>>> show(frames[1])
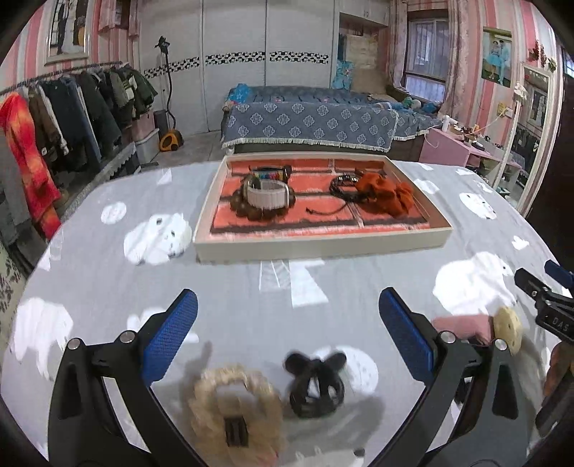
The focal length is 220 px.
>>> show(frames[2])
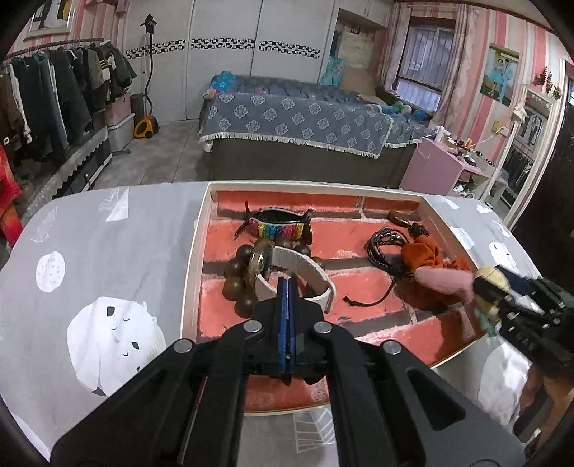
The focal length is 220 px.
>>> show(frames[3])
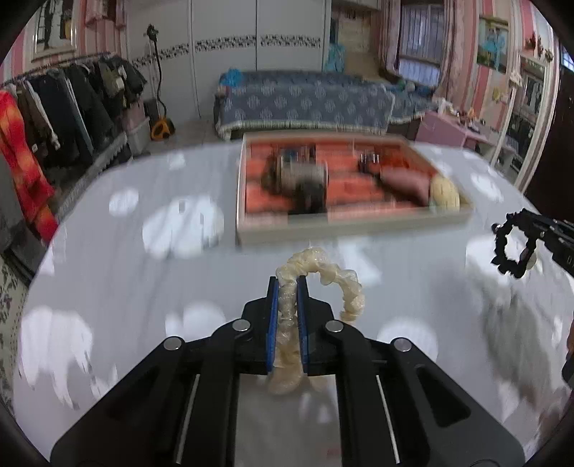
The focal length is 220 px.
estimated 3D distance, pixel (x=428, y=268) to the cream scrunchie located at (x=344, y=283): 0.15 meters
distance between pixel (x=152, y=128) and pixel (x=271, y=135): 2.97 meters
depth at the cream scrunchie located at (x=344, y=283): 0.13 meters
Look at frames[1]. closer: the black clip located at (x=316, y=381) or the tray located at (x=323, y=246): The black clip
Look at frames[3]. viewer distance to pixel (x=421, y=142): 1.67 meters
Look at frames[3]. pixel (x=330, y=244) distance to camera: 0.24 meters
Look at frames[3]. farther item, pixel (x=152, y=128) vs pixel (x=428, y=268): Pixel (x=152, y=128)
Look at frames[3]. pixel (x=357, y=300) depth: 0.12 meters
